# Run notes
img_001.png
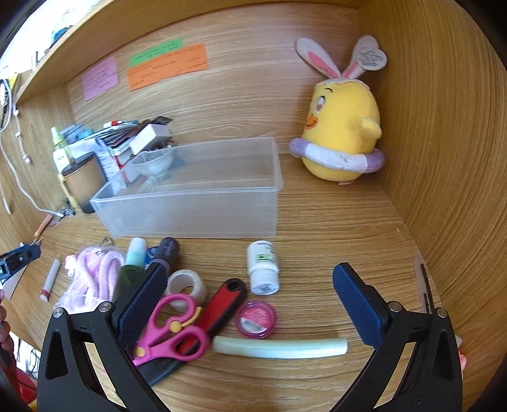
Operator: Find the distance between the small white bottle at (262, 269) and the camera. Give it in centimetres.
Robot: 17.0 cm
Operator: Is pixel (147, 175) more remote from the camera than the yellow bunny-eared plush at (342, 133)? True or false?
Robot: true
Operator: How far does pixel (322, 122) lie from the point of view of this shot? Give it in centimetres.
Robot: 24.9 cm
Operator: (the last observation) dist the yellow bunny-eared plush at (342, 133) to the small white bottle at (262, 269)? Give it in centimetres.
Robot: 20.5 cm
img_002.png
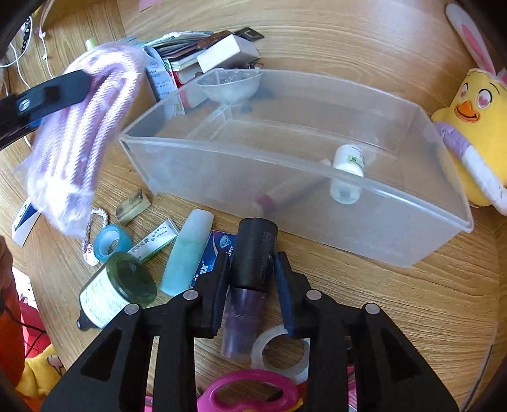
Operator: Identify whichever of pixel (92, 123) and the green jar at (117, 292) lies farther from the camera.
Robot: the green jar at (117, 292)
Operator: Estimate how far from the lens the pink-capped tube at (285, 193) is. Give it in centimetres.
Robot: 10.8 cm
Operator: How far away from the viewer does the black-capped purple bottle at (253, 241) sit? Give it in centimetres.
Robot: 11.6 cm
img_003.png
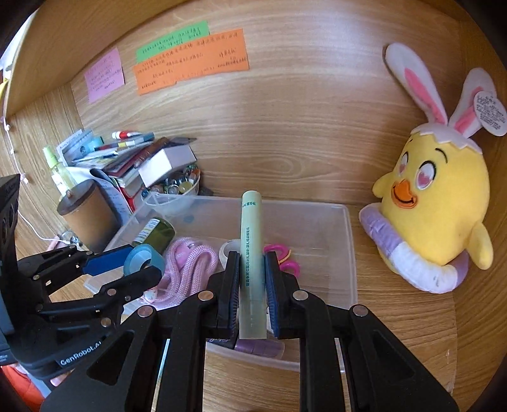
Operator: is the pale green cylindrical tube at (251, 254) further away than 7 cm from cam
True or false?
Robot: true
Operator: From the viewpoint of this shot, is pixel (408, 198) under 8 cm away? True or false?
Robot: false
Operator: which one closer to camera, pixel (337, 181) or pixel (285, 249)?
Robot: pixel (285, 249)
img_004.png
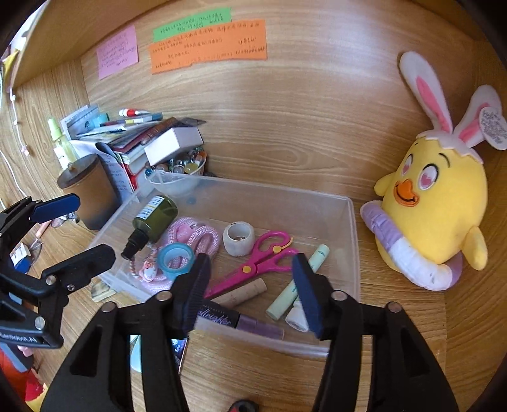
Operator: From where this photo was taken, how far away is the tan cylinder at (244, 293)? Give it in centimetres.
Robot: 18.5 cm
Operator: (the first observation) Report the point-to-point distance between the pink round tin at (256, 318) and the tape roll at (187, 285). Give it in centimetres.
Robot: 8.0 cm
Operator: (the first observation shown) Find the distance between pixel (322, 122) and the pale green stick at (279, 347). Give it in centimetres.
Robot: 27.6 cm
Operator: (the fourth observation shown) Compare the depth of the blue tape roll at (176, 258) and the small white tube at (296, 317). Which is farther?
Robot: the blue tape roll
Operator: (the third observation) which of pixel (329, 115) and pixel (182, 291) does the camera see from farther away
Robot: pixel (329, 115)
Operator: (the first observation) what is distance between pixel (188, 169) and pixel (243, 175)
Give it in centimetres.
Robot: 10.3 cm
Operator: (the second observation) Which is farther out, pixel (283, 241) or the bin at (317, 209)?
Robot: pixel (283, 241)
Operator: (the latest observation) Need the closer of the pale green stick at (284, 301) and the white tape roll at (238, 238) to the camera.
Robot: the pale green stick
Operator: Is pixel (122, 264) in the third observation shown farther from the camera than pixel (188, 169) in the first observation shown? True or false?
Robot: false
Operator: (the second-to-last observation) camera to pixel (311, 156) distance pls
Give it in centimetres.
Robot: 27.2 cm
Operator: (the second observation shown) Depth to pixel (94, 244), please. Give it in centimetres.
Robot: 14.2 cm
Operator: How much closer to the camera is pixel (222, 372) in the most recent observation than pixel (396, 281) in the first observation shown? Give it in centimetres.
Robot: 2.1 cm
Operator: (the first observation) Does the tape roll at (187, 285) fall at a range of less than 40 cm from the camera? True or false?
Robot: true
